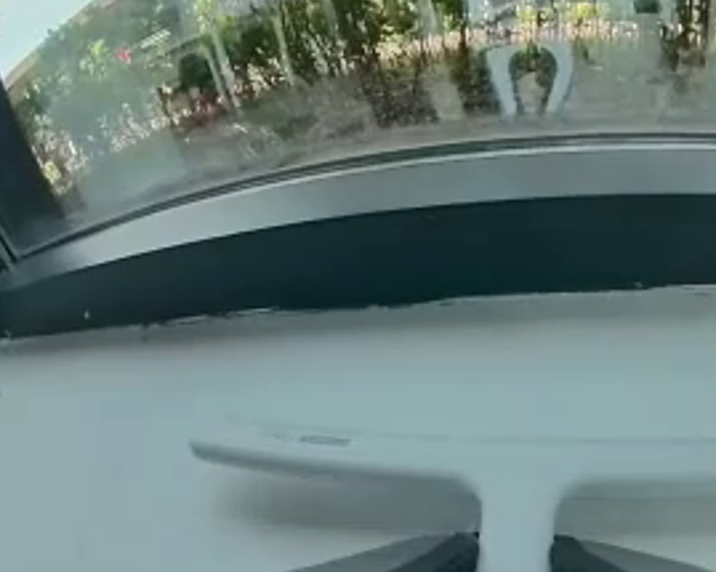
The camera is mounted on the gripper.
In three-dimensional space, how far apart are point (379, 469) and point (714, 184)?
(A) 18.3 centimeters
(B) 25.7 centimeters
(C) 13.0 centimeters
(A)
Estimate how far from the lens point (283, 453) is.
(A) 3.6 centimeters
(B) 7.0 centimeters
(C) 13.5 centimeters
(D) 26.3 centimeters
(C)
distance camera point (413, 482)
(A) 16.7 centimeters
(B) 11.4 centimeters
(B)
